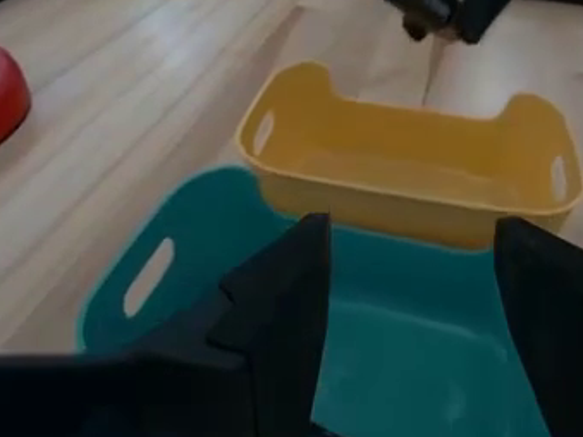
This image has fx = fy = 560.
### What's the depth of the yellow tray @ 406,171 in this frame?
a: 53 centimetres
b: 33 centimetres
b

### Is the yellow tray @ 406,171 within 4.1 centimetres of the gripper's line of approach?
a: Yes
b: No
b

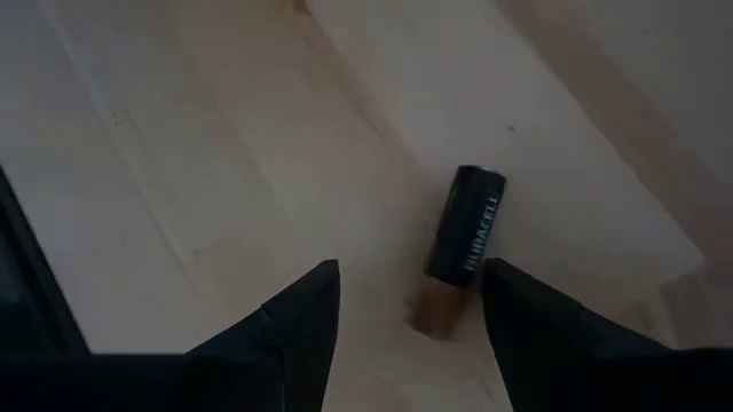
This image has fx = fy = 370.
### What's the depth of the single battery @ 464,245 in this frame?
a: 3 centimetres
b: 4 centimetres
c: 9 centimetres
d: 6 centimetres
c

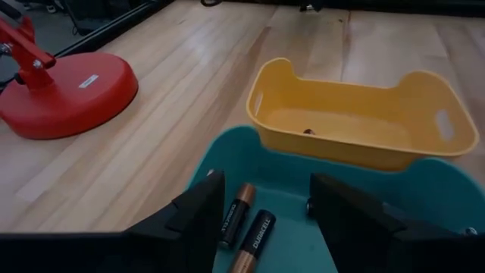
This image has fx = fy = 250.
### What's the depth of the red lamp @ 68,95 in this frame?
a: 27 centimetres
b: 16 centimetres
a

